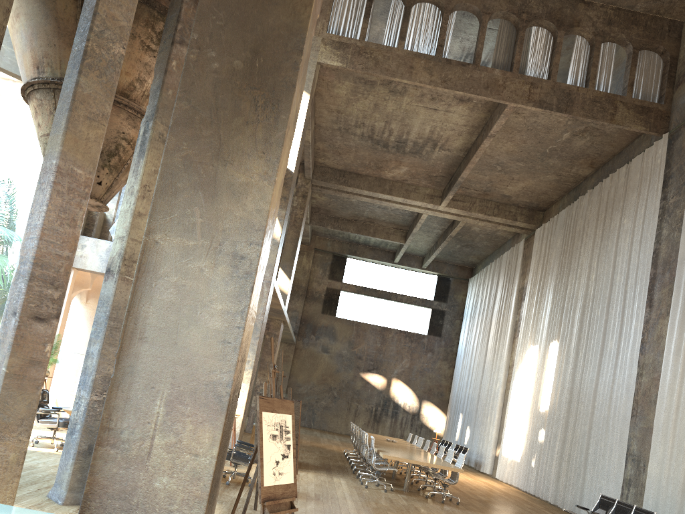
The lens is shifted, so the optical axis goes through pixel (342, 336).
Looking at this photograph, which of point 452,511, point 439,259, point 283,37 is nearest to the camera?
point 283,37

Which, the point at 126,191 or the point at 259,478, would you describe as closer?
the point at 259,478

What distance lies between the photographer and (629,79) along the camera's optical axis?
521 inches

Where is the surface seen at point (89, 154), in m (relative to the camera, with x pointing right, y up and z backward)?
(-2.10, 1.51, -4.89)

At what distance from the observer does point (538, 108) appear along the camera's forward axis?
1307cm

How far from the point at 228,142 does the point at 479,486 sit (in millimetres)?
13349

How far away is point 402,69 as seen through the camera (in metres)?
13.0

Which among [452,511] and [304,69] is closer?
[304,69]

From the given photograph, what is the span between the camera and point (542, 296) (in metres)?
18.6

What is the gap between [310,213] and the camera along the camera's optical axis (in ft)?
82.7

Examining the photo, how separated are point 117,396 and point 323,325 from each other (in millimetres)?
23984

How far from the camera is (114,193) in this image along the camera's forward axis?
27.4 feet

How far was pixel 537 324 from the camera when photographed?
60.8 ft

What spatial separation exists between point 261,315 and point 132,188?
5.81 m

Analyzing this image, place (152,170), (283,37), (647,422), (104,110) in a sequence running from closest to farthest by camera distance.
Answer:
1. (104,110)
2. (283,37)
3. (152,170)
4. (647,422)

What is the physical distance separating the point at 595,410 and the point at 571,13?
906 centimetres

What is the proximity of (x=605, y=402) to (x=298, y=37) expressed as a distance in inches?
421

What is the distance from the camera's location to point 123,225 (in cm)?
663

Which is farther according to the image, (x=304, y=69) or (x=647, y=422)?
(x=647, y=422)

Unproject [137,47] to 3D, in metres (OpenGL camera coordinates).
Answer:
(-2.61, 3.67, -7.47)

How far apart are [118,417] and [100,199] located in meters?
4.13

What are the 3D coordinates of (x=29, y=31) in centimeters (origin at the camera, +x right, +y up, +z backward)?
(-394, 384, -741)

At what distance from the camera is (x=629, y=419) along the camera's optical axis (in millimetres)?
12170
